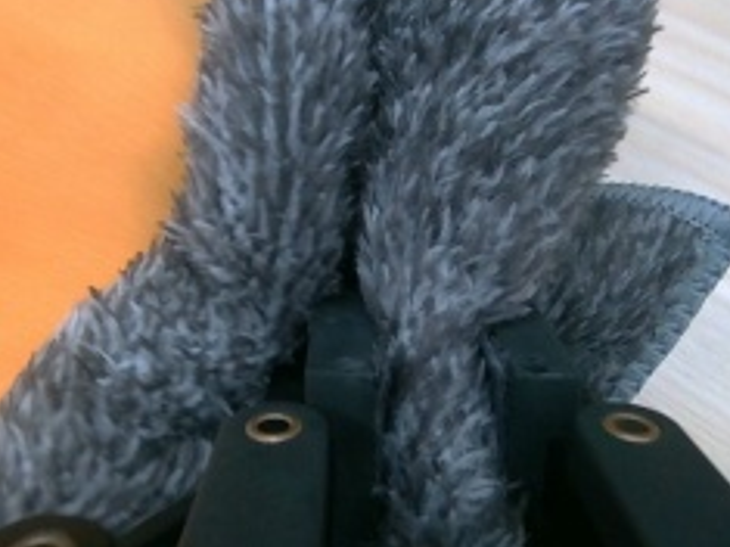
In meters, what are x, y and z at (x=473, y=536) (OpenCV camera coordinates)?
(0.013, 0.030, 0.078)

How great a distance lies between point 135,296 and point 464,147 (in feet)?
0.160

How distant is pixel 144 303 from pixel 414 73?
4.7 centimetres

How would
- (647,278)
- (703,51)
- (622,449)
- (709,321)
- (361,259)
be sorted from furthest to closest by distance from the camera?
1. (703,51)
2. (709,321)
3. (647,278)
4. (361,259)
5. (622,449)

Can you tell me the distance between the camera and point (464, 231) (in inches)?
3.41

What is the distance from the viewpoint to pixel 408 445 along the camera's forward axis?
8.2 cm

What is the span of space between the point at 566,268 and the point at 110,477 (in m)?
0.078

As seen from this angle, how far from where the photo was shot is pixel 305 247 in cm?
9.0

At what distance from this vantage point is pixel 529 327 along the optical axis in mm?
88

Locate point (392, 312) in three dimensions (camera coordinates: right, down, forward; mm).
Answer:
(4, 5, 87)

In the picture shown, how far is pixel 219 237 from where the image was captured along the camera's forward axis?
8.8 cm

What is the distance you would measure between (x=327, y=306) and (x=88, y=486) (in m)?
0.040

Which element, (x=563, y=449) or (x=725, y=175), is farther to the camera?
(x=725, y=175)

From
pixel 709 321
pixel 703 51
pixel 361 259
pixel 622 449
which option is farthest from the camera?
pixel 703 51

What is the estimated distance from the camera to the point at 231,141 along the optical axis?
0.085 m

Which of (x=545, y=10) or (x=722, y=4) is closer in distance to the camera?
(x=545, y=10)

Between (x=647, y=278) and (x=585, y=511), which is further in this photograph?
(x=647, y=278)

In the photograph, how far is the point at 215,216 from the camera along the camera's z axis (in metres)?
0.088

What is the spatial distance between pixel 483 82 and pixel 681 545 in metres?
0.055

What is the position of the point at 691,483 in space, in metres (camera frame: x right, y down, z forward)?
(0.030, 0.020, 0.063)

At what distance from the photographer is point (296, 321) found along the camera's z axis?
0.307 ft

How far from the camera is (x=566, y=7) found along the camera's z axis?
0.271 ft
